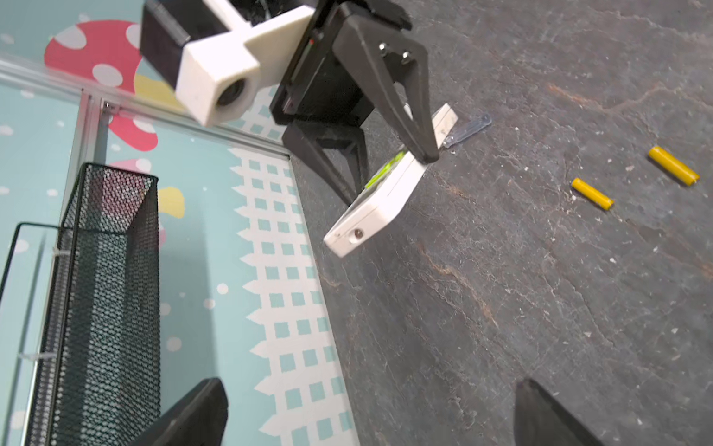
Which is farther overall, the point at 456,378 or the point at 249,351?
the point at 249,351

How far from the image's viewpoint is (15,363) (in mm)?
408

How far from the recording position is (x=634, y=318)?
292 millimetres

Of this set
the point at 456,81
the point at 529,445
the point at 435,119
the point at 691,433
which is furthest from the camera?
the point at 456,81

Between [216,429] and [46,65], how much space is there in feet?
2.681

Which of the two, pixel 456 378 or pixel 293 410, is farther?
pixel 293 410

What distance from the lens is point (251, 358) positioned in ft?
1.888

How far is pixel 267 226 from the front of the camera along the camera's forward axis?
0.759 m

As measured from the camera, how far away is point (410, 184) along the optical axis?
16.3 cm

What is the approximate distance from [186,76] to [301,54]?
77 mm

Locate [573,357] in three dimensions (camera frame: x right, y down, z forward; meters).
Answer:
(0.233, 0.134, 0.327)

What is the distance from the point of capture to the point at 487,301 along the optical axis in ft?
1.327

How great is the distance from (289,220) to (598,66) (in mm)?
665

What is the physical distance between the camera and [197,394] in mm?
84

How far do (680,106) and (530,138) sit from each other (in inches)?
5.27

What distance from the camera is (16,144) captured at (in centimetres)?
54.5

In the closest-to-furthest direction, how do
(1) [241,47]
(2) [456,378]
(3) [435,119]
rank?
(1) [241,47], (3) [435,119], (2) [456,378]

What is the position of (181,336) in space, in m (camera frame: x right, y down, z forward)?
(-0.292, 0.178, 0.533)

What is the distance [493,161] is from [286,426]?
52.8cm

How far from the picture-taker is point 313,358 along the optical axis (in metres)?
0.642

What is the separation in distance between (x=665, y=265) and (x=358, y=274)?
1.431 feet

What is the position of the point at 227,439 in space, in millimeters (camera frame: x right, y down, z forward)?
(-199, 314, 491)

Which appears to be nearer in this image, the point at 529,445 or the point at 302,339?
the point at 529,445
